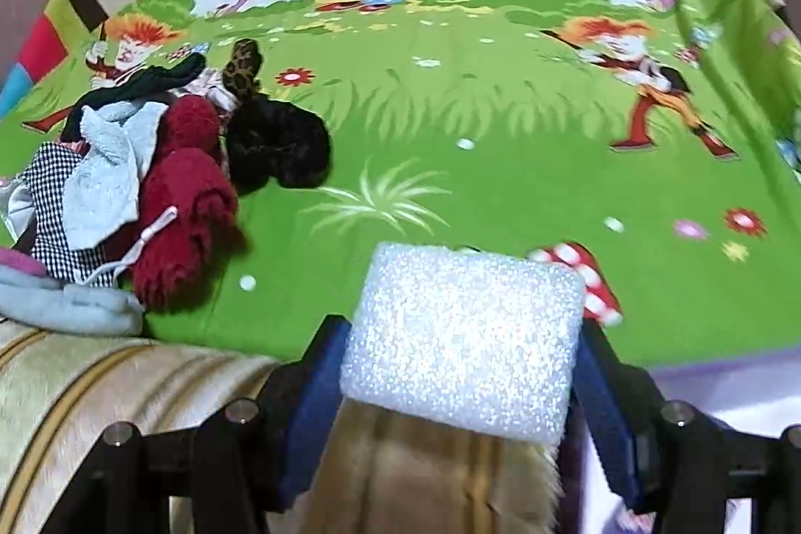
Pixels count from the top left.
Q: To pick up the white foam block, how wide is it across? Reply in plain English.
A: The estimated width of the white foam block is 56 mm.
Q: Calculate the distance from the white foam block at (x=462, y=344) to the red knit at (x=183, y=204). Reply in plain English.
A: The Euclidean distance from the white foam block to the red knit measures 176 mm.
